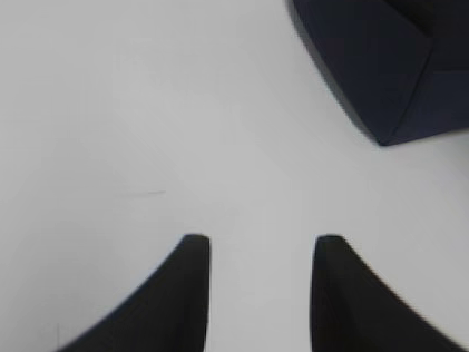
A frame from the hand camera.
> How far does the lunch bag at column 433, row 7 sit from the gripper fingertips? Report lengths in centimetres. Answer in JSON.
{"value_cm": 30.9}
